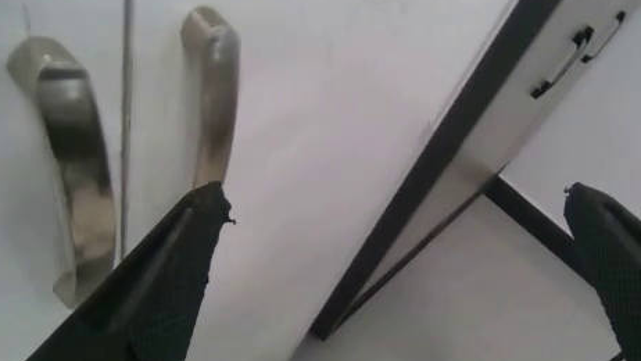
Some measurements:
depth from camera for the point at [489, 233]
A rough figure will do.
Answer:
roughly 116cm
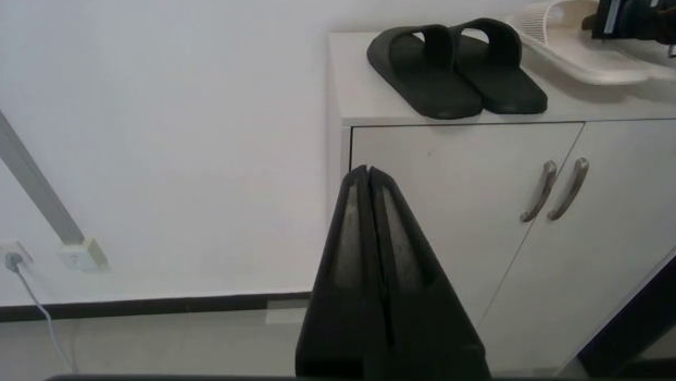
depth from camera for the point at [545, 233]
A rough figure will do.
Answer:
roughly 47cm
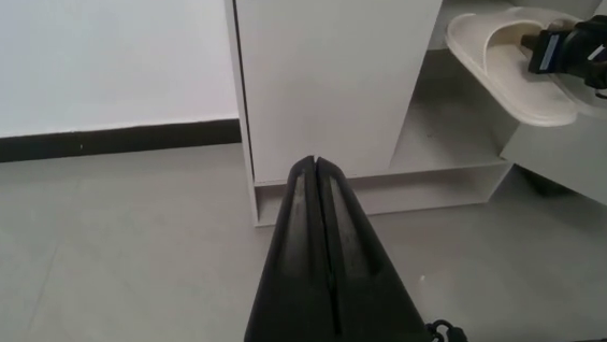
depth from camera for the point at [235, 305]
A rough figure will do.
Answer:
roughly 61cm
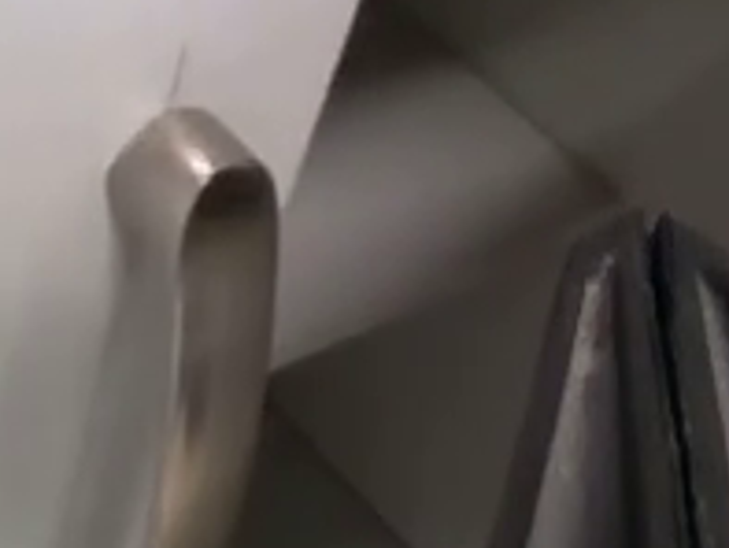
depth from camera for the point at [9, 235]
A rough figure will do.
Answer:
roughly 11cm
